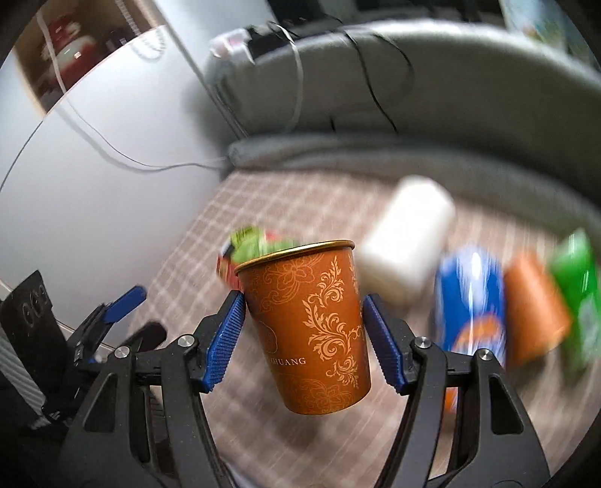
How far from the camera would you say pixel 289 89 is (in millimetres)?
324

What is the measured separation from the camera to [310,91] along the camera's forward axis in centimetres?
30.6

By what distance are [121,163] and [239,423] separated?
0.455 metres

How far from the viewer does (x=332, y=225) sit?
0.286 meters

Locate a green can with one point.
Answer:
(579, 293)

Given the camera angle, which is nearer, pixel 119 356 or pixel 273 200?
pixel 119 356

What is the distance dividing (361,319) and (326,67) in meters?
0.312

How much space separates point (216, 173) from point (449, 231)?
0.487 meters

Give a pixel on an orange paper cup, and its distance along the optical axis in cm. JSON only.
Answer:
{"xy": [311, 322], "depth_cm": 8.7}

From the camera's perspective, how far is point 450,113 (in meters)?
0.207

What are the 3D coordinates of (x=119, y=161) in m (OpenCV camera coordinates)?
(-0.342, -0.142, 0.317)

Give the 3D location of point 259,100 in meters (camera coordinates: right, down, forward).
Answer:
(-0.080, -0.258, 0.376)

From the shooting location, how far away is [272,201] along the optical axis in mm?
357

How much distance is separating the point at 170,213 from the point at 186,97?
0.255 m

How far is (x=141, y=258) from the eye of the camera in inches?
15.92

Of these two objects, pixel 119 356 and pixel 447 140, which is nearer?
pixel 119 356

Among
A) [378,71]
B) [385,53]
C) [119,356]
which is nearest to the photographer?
[119,356]

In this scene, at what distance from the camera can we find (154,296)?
1.100 feet

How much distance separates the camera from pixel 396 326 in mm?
83
